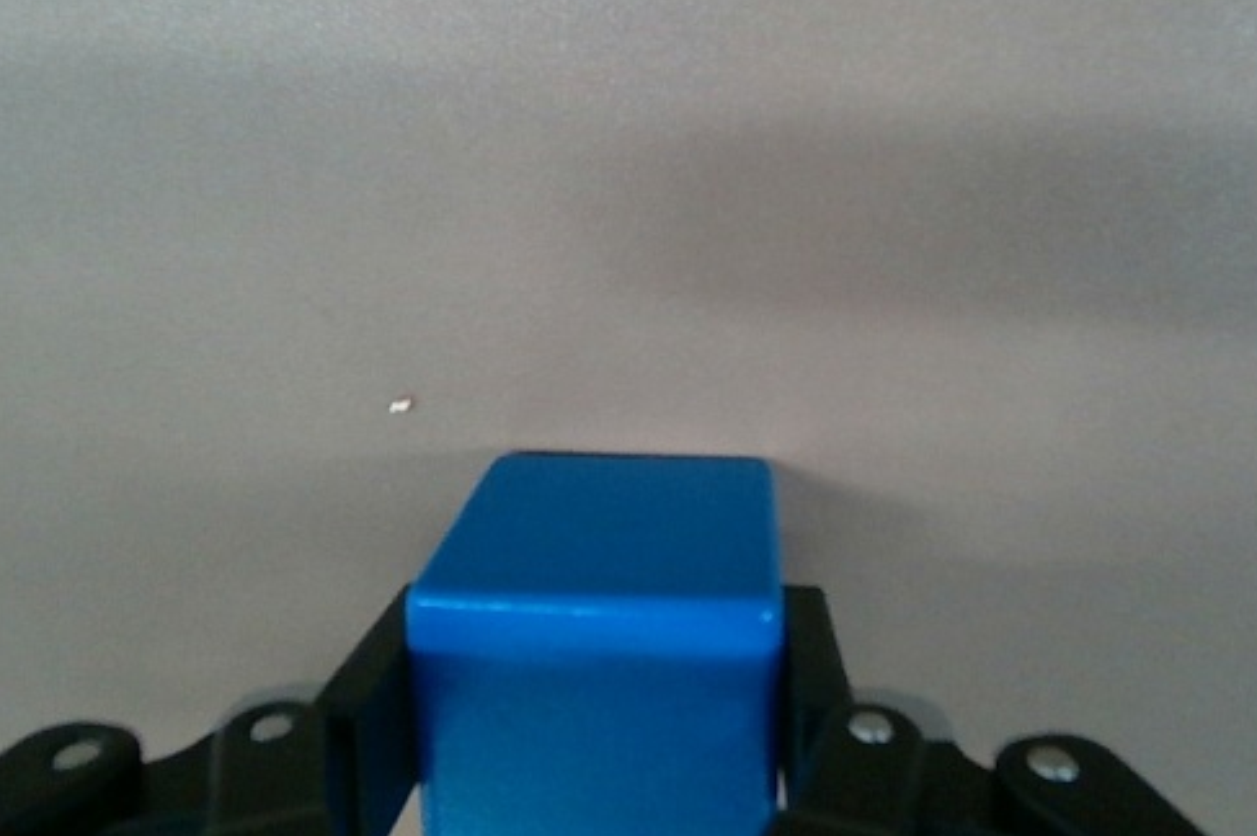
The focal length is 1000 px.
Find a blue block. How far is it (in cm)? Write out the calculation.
Position in the image: (592, 615)
Edge pixels: (414, 673), (775, 673)
Size in the image = 775 − 414 = 361 px
Physical size ≈ 4.8 cm
Depth = focal length × physical size ÷ size in the image = 1000 × 4.8 ÷ 361 = 13.3 cm
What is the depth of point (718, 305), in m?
0.17
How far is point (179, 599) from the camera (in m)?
0.19
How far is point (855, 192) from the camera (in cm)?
16.0
